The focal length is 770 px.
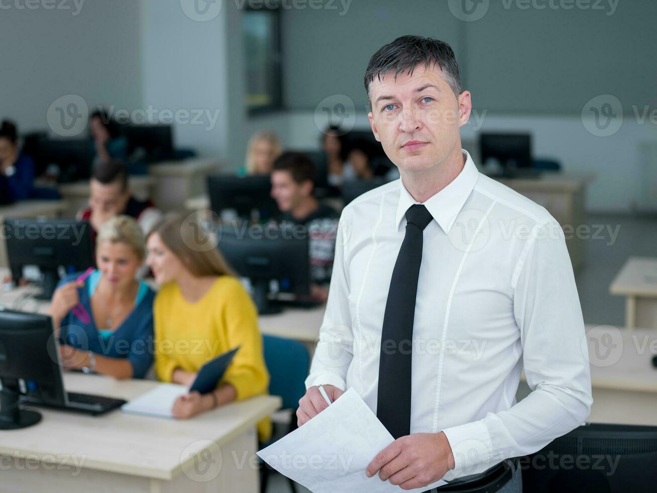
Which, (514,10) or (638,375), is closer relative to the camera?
(638,375)

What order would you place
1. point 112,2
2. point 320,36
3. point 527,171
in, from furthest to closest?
point 320,36 → point 112,2 → point 527,171

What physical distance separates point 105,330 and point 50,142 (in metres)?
4.52

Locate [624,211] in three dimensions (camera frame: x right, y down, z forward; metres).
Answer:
(3.63, -0.43, 9.48)

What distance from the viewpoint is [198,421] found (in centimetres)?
244

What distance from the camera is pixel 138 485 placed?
2.22 metres

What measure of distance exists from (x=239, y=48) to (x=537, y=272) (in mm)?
8086

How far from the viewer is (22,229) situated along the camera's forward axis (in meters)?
3.85

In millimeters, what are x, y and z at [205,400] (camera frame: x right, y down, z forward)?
(-399, 499, 2508)

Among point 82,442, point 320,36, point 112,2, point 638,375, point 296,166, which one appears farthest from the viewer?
point 320,36

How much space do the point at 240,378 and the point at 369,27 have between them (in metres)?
8.07

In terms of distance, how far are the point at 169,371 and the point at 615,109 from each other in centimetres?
776

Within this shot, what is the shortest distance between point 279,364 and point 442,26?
7.63 m

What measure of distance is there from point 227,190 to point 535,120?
5.73 meters

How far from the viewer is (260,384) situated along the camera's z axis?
106 inches

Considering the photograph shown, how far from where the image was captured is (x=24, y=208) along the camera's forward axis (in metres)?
6.21

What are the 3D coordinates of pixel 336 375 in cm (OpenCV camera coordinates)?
(2, 26, 157)

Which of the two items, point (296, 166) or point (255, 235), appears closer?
point (255, 235)

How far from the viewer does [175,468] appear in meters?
2.13

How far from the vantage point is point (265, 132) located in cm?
637

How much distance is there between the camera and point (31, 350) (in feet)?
7.89

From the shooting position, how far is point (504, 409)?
1424 mm

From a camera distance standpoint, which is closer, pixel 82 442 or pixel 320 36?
pixel 82 442
